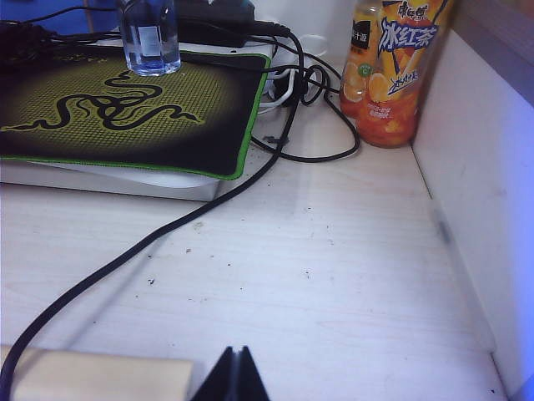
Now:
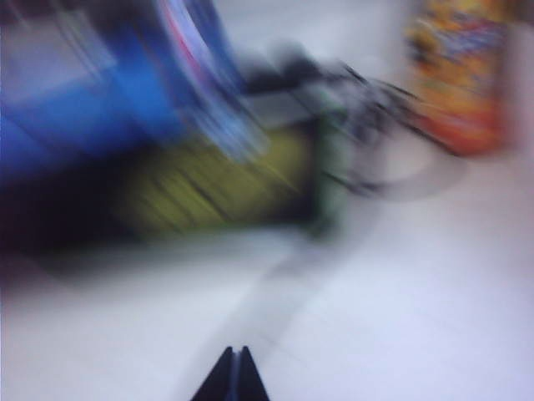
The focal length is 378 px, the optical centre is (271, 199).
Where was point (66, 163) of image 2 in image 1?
out of view
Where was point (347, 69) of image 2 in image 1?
[289, 33]
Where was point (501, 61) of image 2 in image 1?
[429, 68]
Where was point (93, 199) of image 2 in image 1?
out of view
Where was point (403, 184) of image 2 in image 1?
[315, 160]
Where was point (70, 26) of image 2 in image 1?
out of view
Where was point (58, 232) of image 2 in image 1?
out of view
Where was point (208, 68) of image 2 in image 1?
out of view
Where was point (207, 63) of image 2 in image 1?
out of view
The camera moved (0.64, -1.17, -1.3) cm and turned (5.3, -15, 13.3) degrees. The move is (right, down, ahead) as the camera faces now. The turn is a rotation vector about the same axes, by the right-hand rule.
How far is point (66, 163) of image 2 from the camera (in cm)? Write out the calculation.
In image 1: out of view, so can't triangulate
Depth by eye ~ 55.3 cm
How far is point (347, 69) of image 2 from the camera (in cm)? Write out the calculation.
In image 1: (289, 33)
Lens distortion: small
Without the rotation = (289, 33) rotated by (-5.3, 15, -13.3) degrees = (353, 57)
Parallax in y = 57 - 69 = -12 px
Pixels from centre = 57 - 199 = -142 px
Depth = (focal length * move down - pixels from centre * move ahead) / parallax = (378 * (-1.17) - (-142) * (-1.3)) / (-12) = (-442.26 - 184.6) / (-12) = -626.86 / (-12) = 52.2 cm
